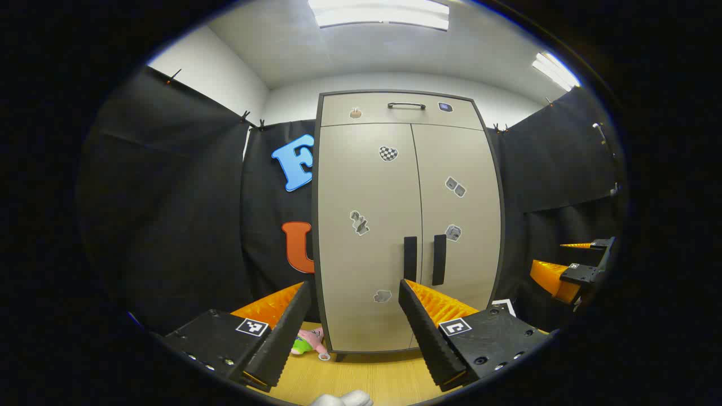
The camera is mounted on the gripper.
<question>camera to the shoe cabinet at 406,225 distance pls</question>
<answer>43.2 cm</answer>
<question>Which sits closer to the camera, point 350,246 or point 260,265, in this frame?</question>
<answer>Point 350,246</answer>
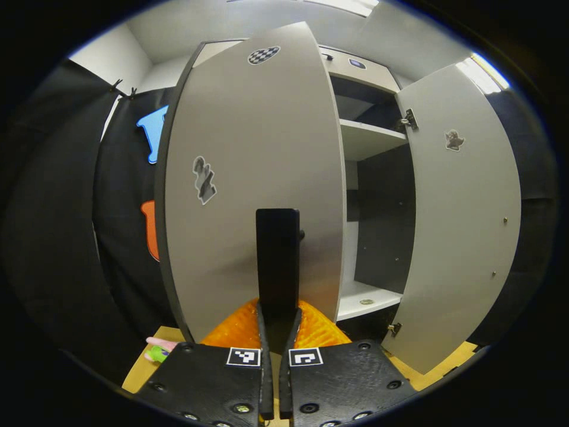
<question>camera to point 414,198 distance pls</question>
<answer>32.8 cm</answer>
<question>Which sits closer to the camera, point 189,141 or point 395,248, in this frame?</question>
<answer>Point 189,141</answer>
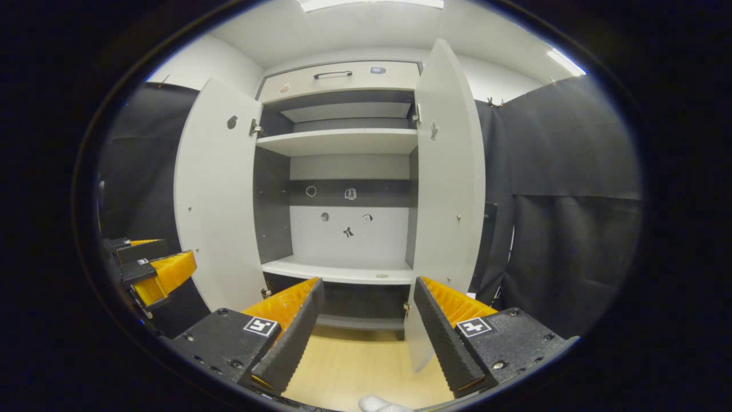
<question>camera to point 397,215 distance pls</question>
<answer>73.6 cm</answer>
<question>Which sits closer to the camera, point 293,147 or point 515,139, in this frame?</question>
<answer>Point 293,147</answer>
